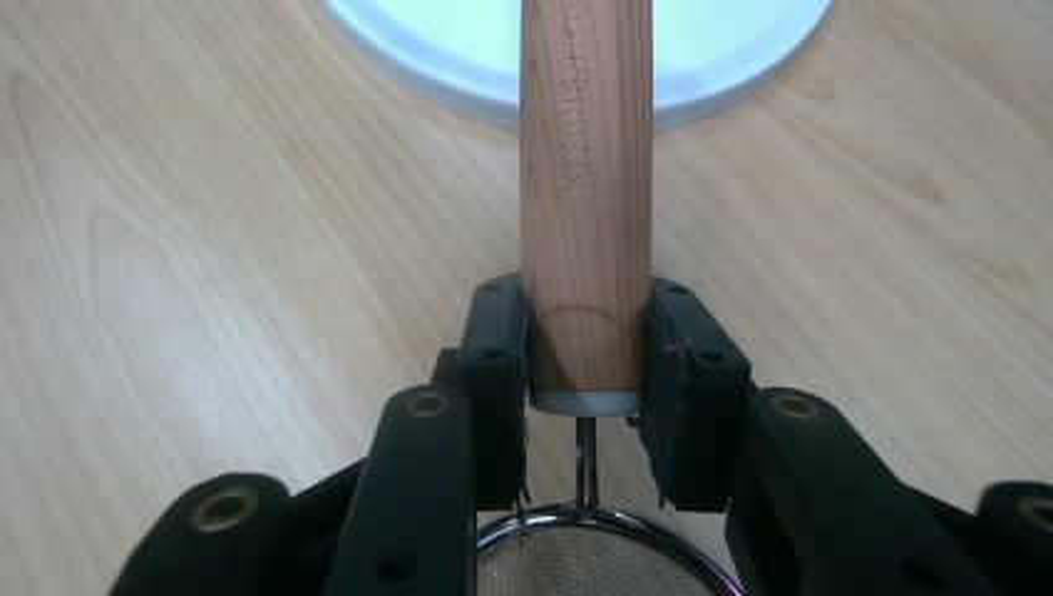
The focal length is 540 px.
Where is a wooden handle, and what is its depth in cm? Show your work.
Location: (587, 187)
Opposite edges: (520, 196), (649, 196)
Size in the image = 649 − 520 = 129 px
Actual size ≈ 2.3 cm
Depth = focal length × actual size / size in the image = 540 × 2.3 / 129 = 9.6 cm
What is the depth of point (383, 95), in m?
0.18
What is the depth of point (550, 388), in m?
0.10
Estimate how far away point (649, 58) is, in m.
0.10
